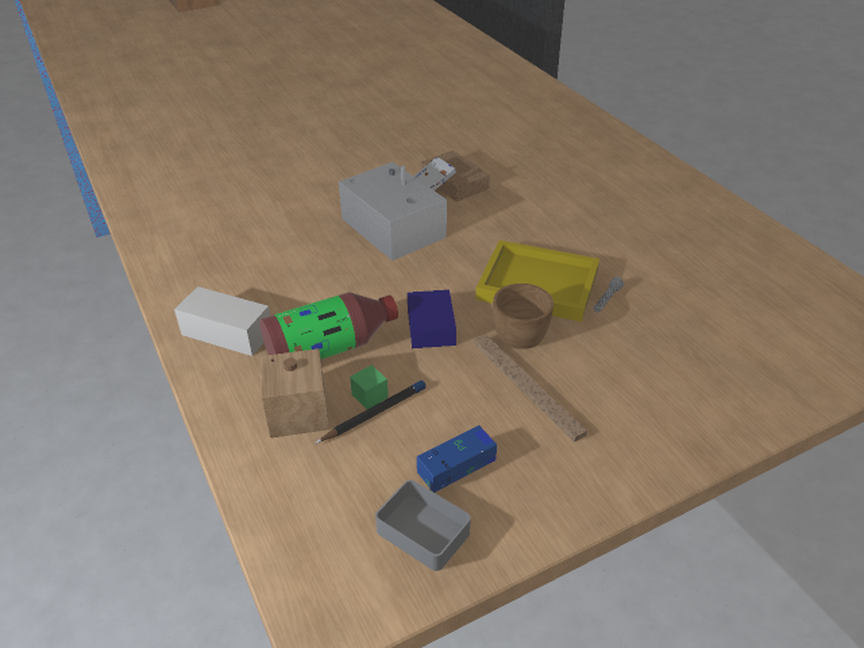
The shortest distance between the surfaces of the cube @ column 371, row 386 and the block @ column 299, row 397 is 2.9 cm.
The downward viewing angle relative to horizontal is 41°.
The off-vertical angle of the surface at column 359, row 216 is 0°.
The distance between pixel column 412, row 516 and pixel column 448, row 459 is 6.5 cm.
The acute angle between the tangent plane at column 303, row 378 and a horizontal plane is 0°.
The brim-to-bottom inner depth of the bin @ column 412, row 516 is 2.2 cm.
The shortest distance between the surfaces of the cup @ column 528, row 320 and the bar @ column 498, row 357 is 1.0 cm.
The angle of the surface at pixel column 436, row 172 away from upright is 68°.
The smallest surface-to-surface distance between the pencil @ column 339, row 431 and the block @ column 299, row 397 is 0.6 cm.
